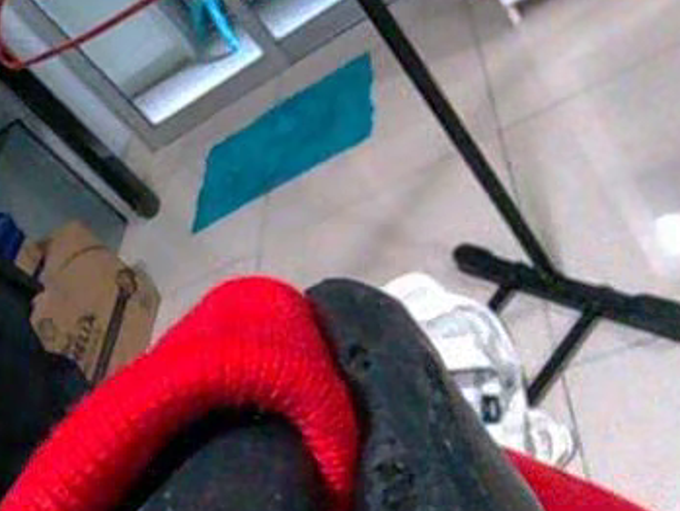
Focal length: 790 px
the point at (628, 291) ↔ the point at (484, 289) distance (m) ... 0.205
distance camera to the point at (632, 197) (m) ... 1.178
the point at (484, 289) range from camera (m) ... 1.212
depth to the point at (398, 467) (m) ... 0.061
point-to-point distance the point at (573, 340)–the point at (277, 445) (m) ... 1.056
